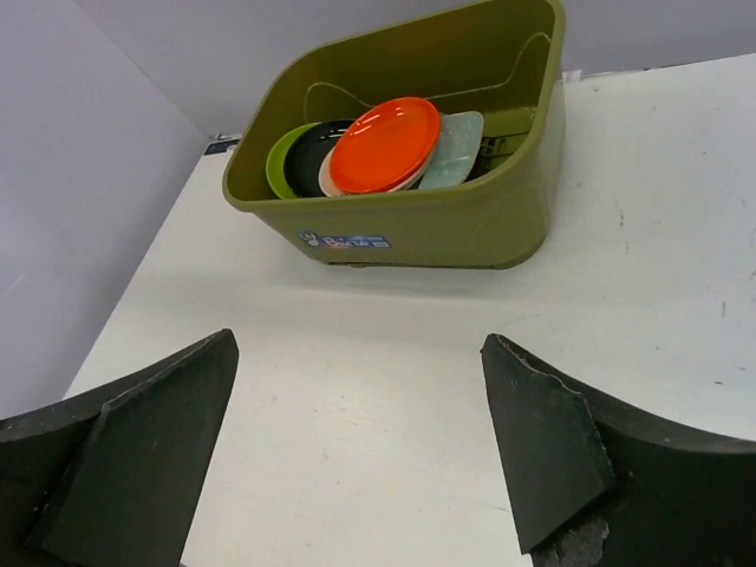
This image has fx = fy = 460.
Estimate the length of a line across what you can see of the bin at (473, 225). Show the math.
Actual span ~ 29.5 cm
Edges: (393, 25), (393, 265)
Span in the image = 265 - 25 = 240 px
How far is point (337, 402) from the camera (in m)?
0.54
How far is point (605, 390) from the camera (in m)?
0.41
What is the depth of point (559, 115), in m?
0.47
